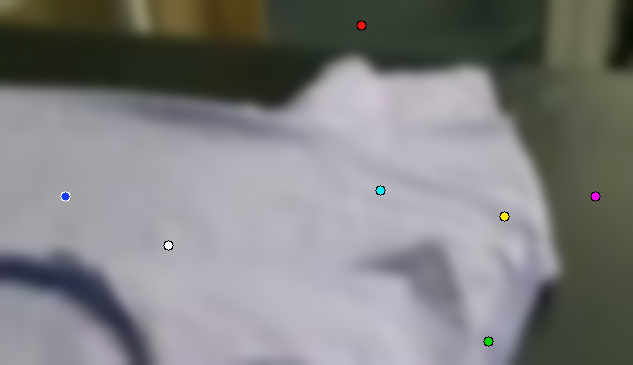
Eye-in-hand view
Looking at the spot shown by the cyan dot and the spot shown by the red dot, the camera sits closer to the spot shown by the cyan dot.
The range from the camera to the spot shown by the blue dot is 44.1 centimeters.
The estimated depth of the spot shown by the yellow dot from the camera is 37.4 centimeters.
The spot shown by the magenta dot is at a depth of 40.4 centimeters.
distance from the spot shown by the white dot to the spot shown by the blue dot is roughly 9.8 centimeters
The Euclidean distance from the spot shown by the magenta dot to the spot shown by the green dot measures 15.6 centimeters.
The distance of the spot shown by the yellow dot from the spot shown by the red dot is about 284.0 centimeters.
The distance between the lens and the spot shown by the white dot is 38.5 centimeters.
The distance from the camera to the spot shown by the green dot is 29.8 centimeters.
